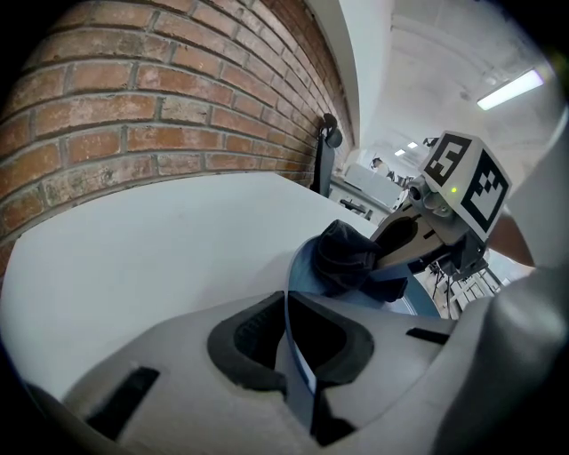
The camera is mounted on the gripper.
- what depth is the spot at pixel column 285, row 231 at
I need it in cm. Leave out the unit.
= 24.0
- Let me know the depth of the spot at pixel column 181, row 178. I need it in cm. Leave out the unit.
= 27.5
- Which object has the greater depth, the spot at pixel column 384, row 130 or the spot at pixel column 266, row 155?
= spot at pixel column 384, row 130
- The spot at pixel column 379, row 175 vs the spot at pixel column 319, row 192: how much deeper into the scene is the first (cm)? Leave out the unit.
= 45.8
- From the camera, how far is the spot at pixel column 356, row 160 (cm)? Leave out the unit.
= 233.5
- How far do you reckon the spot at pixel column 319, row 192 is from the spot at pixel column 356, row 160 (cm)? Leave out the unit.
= 233.0
